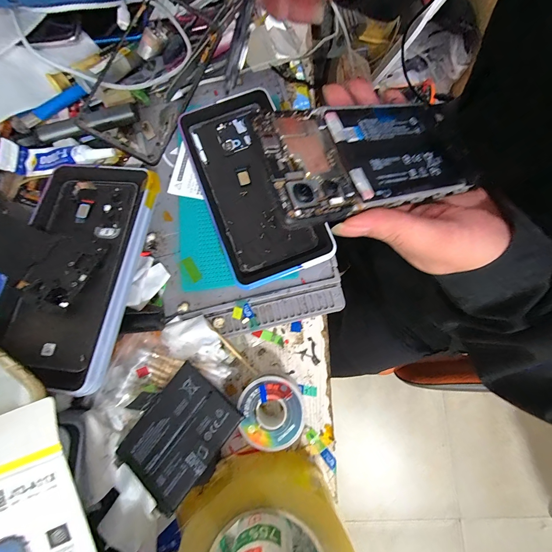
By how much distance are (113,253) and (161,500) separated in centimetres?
19.2

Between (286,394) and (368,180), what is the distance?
0.168 m

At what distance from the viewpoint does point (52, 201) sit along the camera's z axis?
242 millimetres

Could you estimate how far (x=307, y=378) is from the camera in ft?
0.804

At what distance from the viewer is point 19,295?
21.0cm

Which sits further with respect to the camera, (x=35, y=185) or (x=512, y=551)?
(x=512, y=551)

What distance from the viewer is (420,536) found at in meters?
0.894

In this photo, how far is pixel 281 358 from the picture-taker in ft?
0.818

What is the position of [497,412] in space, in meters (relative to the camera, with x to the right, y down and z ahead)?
(0.734, 0.454, 0.887)

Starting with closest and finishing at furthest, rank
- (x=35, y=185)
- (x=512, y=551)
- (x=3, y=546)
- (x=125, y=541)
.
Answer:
1. (x=3, y=546)
2. (x=125, y=541)
3. (x=35, y=185)
4. (x=512, y=551)

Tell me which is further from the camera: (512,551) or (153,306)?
(512,551)

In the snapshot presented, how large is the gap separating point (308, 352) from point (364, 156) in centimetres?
16.9

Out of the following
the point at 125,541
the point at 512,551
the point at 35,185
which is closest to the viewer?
the point at 125,541

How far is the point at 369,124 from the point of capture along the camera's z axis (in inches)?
6.88

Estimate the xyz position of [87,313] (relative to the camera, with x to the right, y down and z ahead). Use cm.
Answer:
(-14.6, 2.9, 20.8)

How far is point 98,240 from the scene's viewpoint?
0.226m

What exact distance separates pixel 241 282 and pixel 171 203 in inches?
4.48

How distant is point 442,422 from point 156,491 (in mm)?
1022

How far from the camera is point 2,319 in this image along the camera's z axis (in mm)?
211

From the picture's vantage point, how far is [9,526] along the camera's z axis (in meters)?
0.153

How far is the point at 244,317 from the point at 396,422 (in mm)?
929

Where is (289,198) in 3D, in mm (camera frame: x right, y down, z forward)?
(7, -42, 145)
